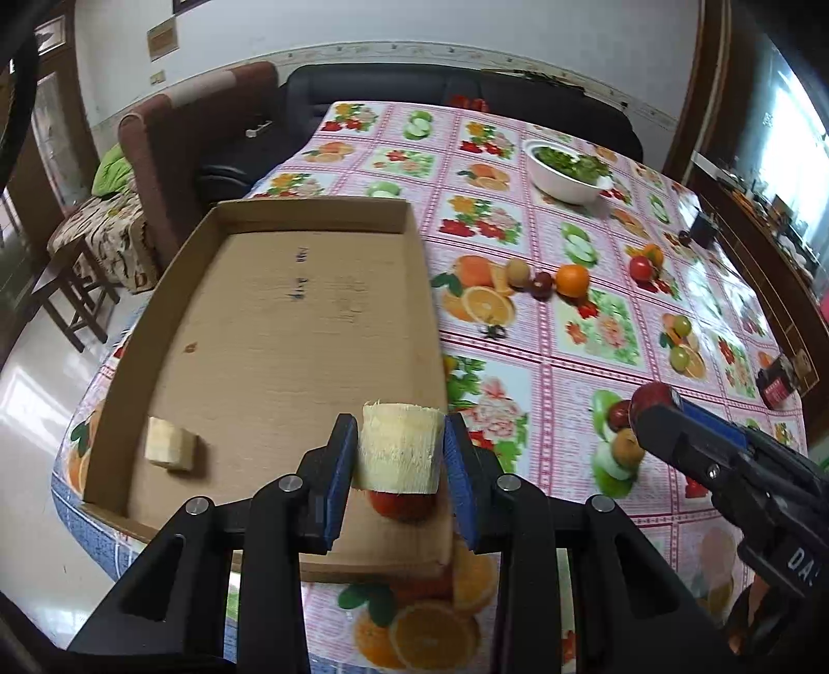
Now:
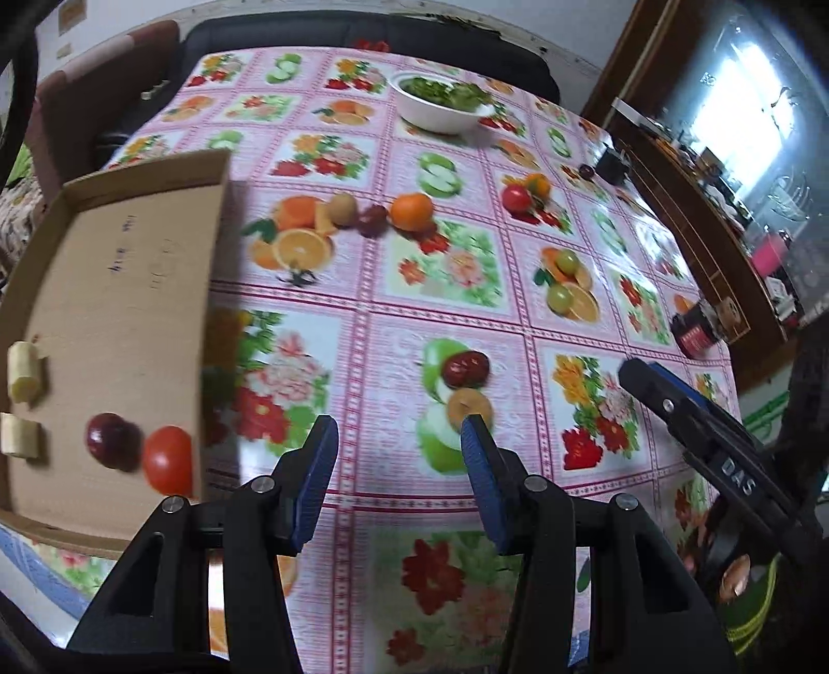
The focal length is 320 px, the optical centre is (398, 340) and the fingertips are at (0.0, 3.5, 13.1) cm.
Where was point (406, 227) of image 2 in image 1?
[569, 294]
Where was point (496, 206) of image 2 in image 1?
[625, 276]
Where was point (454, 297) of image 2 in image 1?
[608, 356]
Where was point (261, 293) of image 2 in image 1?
[460, 341]
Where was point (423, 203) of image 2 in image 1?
[583, 274]
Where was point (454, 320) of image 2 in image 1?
[610, 375]
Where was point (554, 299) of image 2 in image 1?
[675, 359]
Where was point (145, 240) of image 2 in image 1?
[325, 274]
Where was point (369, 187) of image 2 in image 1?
[528, 254]
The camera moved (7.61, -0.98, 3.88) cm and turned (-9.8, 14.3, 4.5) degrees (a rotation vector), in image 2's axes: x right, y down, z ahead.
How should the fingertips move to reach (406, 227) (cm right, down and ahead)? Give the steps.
Match in image 1: (569, 294)
Lens distortion: too large to triangulate
Estimated depth ≈ 23.8 cm
Right of the camera ≈ 0.6 cm
Down from the camera ≈ -8.8 cm
Offset = (right, down, depth) − fingertips = (0.6, -8.8, 23.8) − (0.0, 3.5, 13.1) = (0.6, -12.3, 10.7) cm
Is that point where the fingertips would close? no
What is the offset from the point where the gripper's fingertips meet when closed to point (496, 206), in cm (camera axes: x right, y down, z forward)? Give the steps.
Match in image 1: (625, 276)
Lens distortion: too large to triangulate
Estimated depth ≈ 30.1 cm
Right of the camera ≈ 10.1 cm
Down from the camera ≈ -13.9 cm
Offset = (right, down, depth) − fingertips = (10.1, -13.9, 30.1) − (0.0, 3.5, 13.1) = (10.1, -17.4, 17.0) cm
Is that point where the fingertips would close? no
